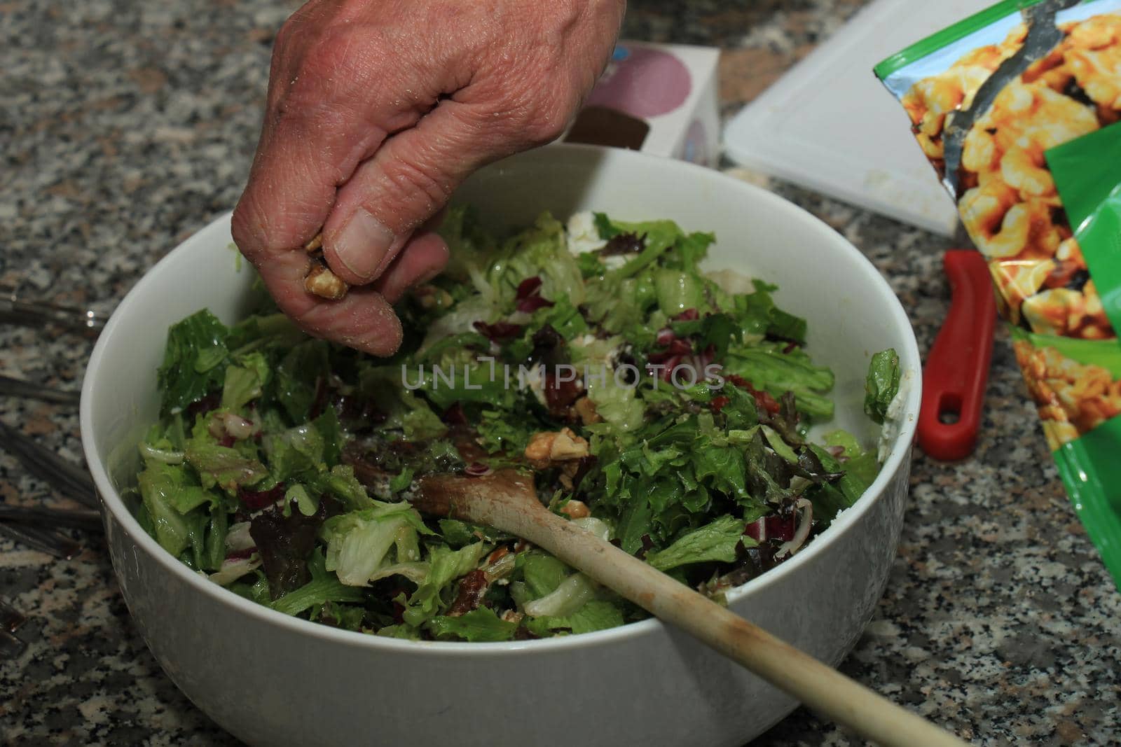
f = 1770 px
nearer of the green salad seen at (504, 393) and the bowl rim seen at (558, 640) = bowl rim
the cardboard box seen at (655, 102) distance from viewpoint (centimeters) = 74.8
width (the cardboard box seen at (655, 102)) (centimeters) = 5.8
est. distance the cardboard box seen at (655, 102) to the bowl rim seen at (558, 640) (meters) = 0.342
